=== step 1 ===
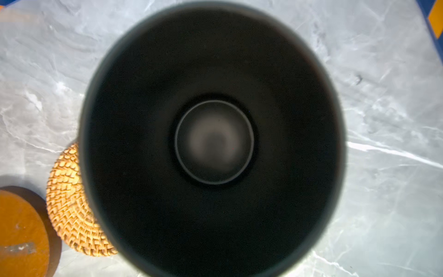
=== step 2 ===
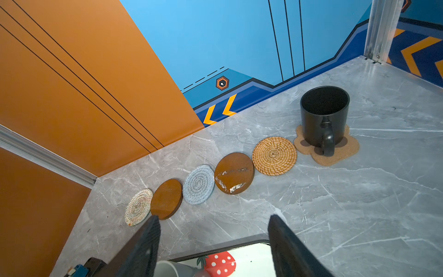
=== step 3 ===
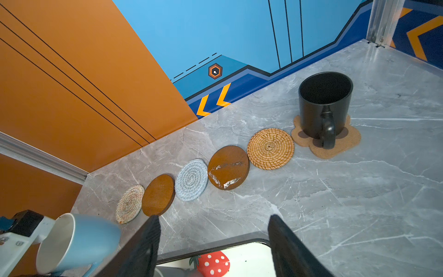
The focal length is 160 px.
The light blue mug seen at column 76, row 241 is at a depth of 10.3 in.
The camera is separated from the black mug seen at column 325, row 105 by 10.2 in.
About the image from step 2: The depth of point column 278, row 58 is 19.0 in.
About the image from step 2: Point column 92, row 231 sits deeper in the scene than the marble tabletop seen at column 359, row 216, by 10.4 in.
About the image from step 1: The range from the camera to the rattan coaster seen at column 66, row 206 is 5.9 in.
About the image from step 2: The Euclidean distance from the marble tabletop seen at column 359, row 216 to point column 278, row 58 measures 16.4 in.
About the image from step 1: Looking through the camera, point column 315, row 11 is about 5.9 in away.
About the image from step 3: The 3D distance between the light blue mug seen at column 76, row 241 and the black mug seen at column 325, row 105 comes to 18.5 in.
